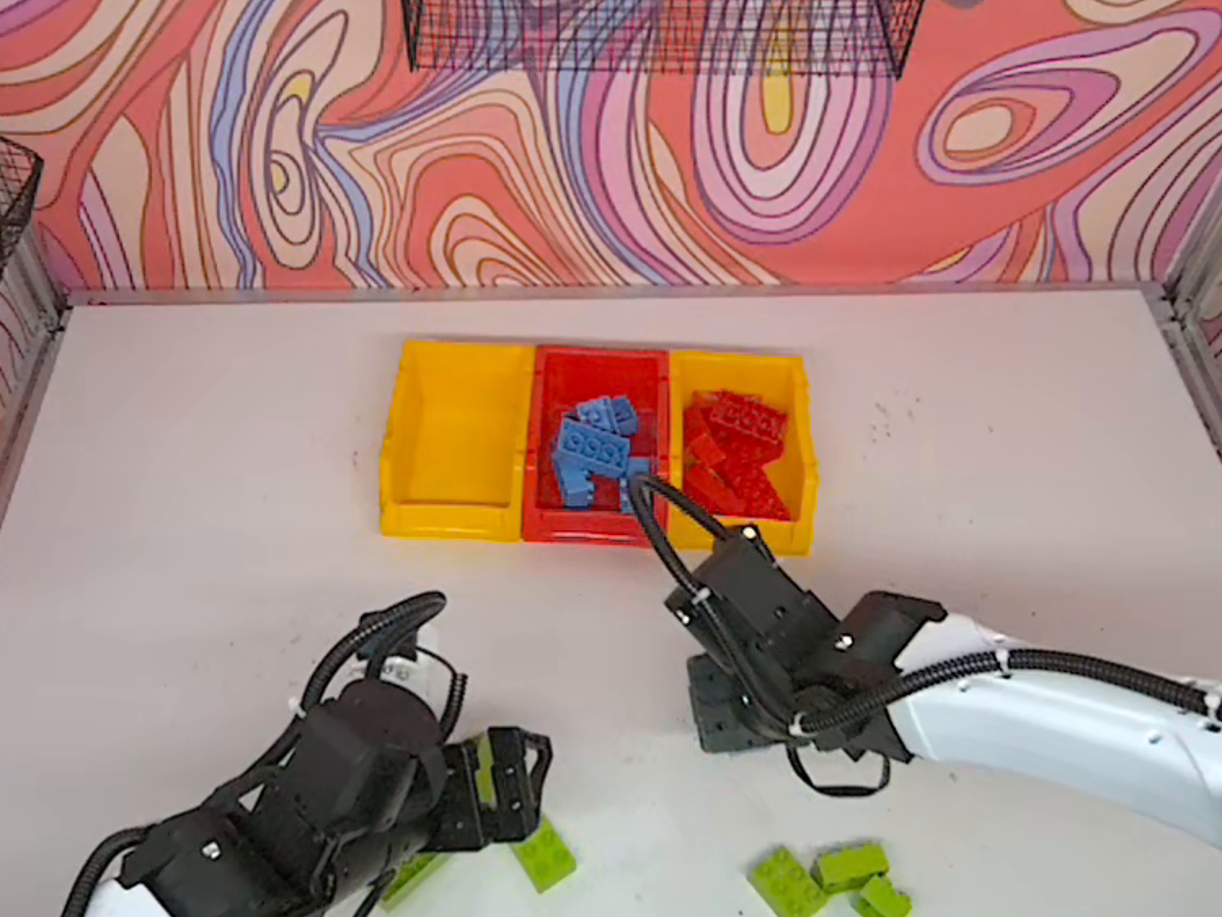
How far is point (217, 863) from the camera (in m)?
0.582
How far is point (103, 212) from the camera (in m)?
1.201
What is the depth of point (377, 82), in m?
1.113
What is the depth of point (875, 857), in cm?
84.7
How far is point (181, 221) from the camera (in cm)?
122.0
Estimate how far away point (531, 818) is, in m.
0.720
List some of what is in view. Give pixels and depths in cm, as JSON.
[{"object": "green lego brick right large", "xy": [782, 880], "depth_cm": 84.4}, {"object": "green lego brick", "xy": [881, 903], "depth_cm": 82.2}, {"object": "green lego brick right small", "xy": [836, 867], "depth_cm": 84.7}]
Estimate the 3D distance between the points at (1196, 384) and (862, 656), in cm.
75.9
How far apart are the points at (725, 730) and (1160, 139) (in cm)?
76.5
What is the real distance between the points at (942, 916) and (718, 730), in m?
0.222
